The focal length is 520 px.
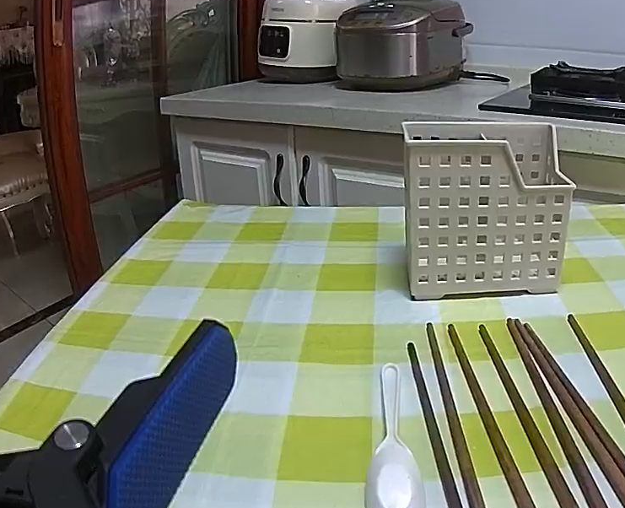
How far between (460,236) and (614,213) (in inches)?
12.63

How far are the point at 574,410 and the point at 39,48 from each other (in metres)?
1.231

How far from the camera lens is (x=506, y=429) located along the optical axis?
0.997ft

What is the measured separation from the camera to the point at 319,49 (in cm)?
123.6

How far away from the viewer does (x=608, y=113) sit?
2.550 feet

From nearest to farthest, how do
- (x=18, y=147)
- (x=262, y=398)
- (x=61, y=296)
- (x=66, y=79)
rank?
(x=262, y=398), (x=66, y=79), (x=61, y=296), (x=18, y=147)

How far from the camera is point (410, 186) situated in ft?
1.369

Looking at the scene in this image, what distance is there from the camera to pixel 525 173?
47.4cm

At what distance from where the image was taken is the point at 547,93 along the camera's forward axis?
0.891 m

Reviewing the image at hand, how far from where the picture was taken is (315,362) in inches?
15.56

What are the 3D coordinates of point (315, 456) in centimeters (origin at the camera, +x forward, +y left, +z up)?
(30.8, 0.4, -12.5)

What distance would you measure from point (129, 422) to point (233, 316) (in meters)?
0.380

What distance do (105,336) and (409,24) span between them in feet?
2.875

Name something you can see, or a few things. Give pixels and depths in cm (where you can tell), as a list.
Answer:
- wood-framed glass sliding door (151, 3)
- cream perforated utensil basket (488, 214): 42.0 cm
- chair (4, 181): 198.4 cm
- green-checked tablecloth (252, 265): 55.5 cm

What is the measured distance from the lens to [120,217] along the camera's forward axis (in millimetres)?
1369

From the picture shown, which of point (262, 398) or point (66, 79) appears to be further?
point (66, 79)

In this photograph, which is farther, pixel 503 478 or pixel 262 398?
pixel 262 398

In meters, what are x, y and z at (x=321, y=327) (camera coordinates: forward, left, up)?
(0.439, -0.006, -0.062)
